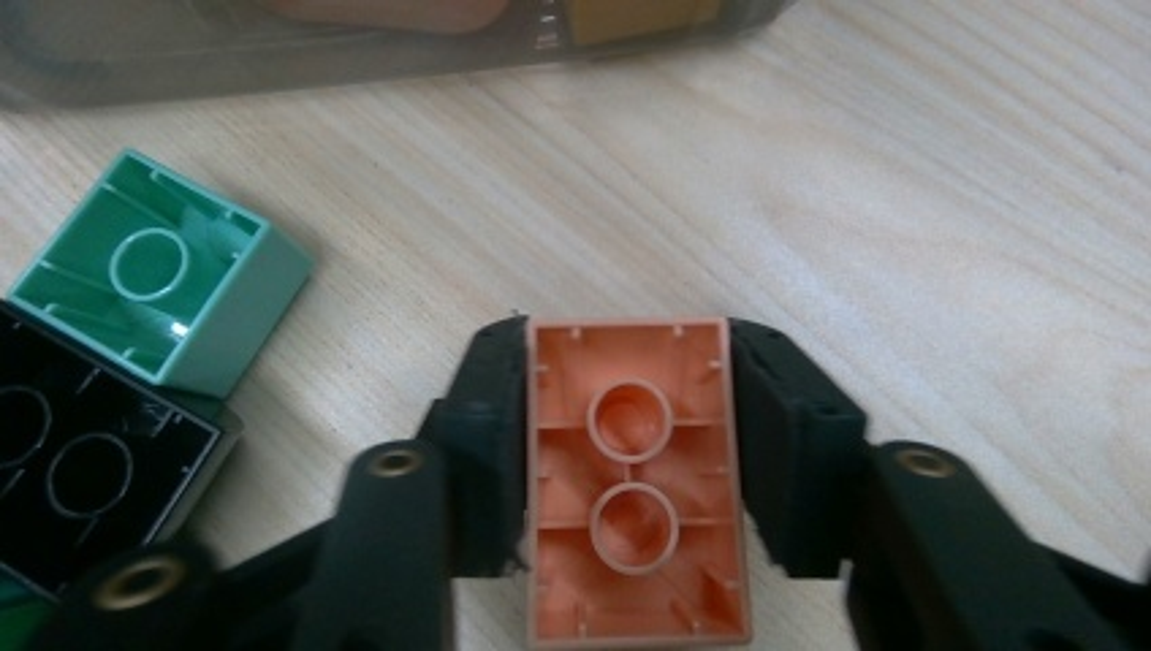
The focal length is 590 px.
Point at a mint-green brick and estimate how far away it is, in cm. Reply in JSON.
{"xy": [156, 278], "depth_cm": 10.5}
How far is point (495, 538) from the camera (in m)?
0.07
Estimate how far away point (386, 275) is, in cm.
12.2
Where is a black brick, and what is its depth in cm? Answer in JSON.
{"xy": [82, 476], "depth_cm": 9.1}
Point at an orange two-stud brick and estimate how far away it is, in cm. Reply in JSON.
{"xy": [633, 541], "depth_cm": 8.3}
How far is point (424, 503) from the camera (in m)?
0.06
